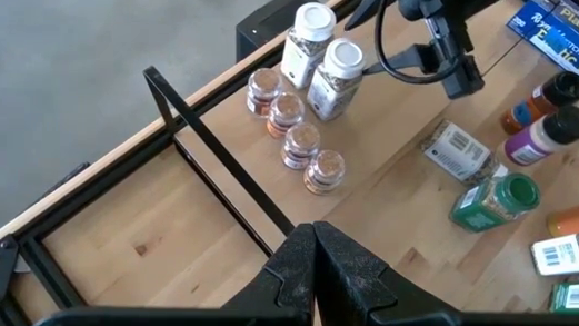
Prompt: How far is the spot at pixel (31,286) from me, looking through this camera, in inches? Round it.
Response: 16 in

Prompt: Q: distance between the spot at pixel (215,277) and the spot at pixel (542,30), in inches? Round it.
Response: 26 in

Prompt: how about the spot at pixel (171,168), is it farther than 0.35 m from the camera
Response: yes

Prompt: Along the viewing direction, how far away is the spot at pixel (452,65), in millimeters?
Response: 318 mm

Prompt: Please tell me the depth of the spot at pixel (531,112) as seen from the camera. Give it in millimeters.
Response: 518 mm

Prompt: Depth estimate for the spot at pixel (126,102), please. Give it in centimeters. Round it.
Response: 144 cm

